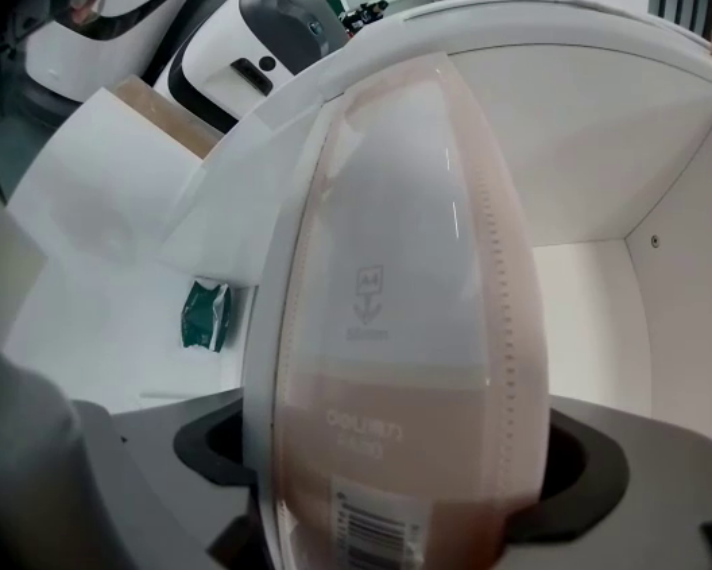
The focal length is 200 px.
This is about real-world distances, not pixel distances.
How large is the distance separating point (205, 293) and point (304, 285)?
46.3cm

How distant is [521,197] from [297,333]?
0.21 metres

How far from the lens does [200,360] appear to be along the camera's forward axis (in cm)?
42.5

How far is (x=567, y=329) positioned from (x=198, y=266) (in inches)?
24.16

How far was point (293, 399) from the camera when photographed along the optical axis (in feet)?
0.24

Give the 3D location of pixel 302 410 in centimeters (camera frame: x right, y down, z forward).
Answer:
(-2.2, 4.8, 7.1)

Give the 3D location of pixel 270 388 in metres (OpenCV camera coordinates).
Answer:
(-0.035, 0.041, 0.075)

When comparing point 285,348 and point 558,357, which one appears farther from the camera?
point 558,357

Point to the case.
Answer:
[397,359]

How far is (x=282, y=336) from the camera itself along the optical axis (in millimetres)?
82

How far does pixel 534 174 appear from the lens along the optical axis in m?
0.12

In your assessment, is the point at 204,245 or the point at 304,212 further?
the point at 204,245

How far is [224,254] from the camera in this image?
0.33 m

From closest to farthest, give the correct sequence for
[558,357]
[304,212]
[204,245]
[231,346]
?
[304,212] < [558,357] < [204,245] < [231,346]

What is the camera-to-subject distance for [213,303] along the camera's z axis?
0.42m

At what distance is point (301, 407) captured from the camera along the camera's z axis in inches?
2.82

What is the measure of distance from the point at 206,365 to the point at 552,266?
699 millimetres

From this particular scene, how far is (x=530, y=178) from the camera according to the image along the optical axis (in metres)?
0.12
